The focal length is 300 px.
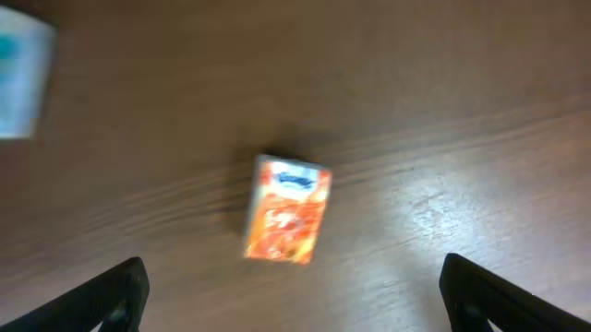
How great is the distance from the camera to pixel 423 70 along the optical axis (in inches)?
9.65

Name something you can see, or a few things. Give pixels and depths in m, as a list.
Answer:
- orange carton (288, 211): 0.209 m

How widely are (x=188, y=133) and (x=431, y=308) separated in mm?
278

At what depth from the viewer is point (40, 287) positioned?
0.208 metres

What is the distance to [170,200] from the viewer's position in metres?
0.217

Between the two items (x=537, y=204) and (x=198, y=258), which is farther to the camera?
(x=537, y=204)

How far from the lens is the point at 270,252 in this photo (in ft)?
0.692

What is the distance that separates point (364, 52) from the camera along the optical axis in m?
0.231

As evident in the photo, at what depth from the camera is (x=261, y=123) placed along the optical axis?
8.77 inches

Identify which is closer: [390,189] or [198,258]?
[198,258]

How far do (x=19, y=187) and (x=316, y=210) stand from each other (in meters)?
0.197

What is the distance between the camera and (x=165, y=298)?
23.0 cm

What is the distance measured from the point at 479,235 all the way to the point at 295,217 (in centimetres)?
20.0

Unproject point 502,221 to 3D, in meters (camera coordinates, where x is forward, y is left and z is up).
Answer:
(0.294, -0.205, -0.055)

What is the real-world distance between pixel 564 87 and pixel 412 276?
0.231m

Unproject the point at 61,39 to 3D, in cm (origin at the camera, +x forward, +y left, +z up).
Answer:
(18.5, 14.6, 7.9)

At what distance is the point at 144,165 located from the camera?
209 mm
